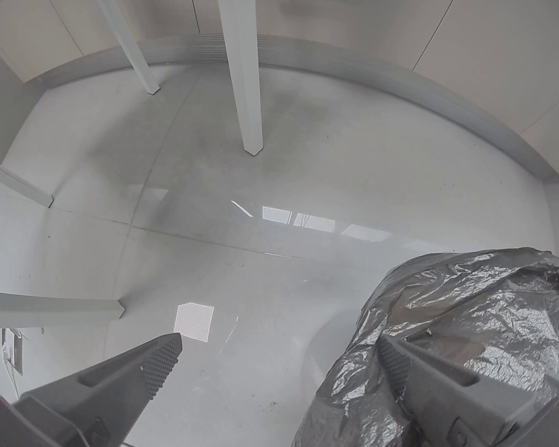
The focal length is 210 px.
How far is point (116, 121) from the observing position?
385 mm

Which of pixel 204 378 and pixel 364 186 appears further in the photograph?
pixel 364 186

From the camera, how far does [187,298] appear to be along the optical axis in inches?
11.28

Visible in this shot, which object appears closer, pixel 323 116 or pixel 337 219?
pixel 337 219

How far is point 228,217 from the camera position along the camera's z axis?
1.080 feet

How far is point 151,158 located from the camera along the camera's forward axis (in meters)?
0.356

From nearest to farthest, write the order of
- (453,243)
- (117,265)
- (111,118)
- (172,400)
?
(172,400)
(117,265)
(453,243)
(111,118)

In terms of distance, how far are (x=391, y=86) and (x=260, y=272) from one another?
542mm

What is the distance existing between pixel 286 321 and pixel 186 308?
0.505 feet

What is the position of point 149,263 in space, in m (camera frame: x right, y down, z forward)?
(-0.213, 0.063, 0.298)

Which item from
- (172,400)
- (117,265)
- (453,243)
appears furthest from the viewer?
(453,243)

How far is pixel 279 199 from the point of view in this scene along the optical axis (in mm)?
344

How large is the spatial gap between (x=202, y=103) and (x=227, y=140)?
0.429 ft

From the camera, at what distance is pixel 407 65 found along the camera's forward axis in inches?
12.87

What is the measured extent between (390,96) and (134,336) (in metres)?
0.761

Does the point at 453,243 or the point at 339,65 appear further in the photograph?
the point at 339,65

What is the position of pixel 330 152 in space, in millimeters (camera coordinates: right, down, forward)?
(98, -136, 380)

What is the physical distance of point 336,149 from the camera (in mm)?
384

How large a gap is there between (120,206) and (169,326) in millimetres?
237

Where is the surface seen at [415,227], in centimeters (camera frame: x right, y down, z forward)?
(25.6, 0.4, 34.6)

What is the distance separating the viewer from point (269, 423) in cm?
23.3

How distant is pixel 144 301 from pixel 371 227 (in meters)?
0.398

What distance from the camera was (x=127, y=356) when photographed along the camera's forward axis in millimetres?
57
